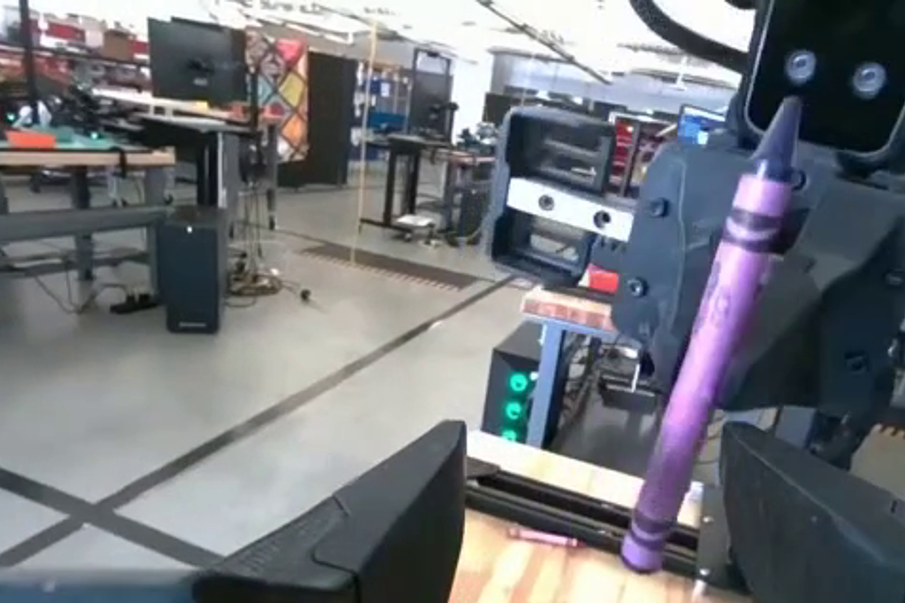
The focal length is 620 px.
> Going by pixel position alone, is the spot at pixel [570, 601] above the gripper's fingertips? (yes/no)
No.
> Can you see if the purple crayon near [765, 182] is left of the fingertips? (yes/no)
No.
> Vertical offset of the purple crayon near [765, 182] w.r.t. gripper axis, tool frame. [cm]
4.6cm up.
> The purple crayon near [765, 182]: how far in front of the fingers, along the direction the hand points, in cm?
About 0.7cm along the axis.
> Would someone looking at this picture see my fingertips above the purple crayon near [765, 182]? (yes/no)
No.
